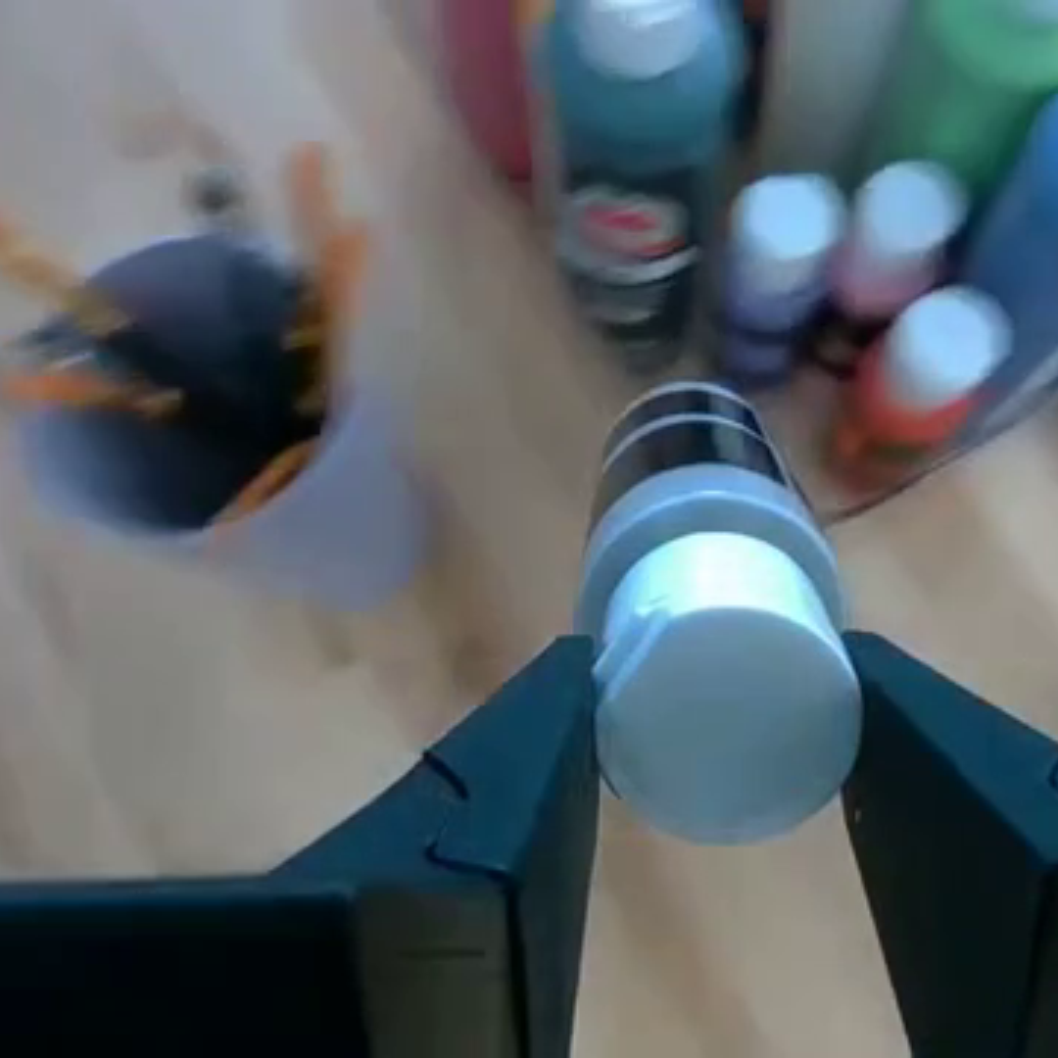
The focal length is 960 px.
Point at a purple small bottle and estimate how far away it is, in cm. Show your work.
Position in the image: (789, 207)
Edges: (723, 273), (828, 289)
Size in pixels = √((828 - 723)² + (289 - 273)²) = 106 px
Actual size ≈ 3.1 cm
Distance = focal length · actual size / size in pixels = 960 · 3.1 / 106 = 28.1 cm
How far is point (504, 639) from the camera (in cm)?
33.4
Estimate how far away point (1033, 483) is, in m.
0.353
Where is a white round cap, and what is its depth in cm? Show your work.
Position in the image: (659, 45)
Edges: (580, 39), (700, 39)
Size in pixels = 700 - 580 = 120 px
Actual size ≈ 2.8 cm
Distance = focal length · actual size / size in pixels = 960 · 2.8 / 120 = 22.4 cm
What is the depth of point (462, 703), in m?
0.328
